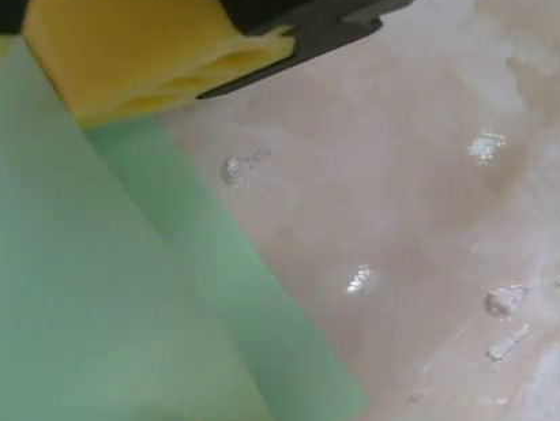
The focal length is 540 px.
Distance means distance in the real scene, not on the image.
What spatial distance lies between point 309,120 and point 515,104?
0.168ft

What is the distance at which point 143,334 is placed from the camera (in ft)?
0.429

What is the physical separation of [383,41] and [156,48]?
0.306 feet

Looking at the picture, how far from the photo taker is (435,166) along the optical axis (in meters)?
0.136

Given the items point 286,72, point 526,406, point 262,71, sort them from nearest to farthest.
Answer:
point 262,71 < point 526,406 < point 286,72

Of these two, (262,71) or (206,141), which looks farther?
(206,141)

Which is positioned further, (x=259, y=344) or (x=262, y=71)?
(x=259, y=344)

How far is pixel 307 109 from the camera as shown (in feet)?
0.465

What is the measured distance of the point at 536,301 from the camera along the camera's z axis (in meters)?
0.127

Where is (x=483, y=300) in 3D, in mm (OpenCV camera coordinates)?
(48, 21, 128)

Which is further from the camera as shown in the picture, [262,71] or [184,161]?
[184,161]

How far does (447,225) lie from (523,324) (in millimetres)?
29

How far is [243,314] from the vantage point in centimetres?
13.1

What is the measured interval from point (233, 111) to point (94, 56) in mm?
76

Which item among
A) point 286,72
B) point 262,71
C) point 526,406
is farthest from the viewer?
point 286,72

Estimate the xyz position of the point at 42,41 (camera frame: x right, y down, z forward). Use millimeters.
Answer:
(-31, -22, 71)

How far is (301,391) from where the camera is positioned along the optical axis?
0.125 metres

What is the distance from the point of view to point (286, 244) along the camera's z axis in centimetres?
13.4

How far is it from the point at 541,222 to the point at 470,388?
0.043 metres

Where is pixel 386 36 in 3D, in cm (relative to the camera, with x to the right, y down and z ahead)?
(2.7, -4.5, 14.5)

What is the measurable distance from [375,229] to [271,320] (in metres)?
0.034

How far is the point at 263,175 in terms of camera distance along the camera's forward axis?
0.454ft

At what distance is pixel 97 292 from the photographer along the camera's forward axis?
0.439ft
